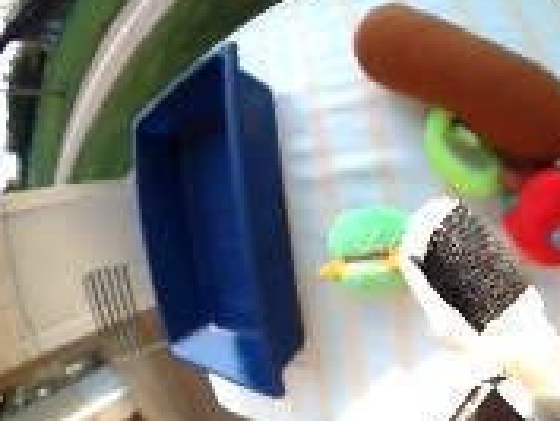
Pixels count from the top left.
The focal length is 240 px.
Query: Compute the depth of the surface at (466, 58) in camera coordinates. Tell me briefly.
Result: That's 111 millimeters.
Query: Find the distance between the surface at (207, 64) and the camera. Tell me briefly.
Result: 255 millimeters from the camera.
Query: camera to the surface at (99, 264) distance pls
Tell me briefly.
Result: Depth: 1142 millimeters.
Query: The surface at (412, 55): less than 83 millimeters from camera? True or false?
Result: false
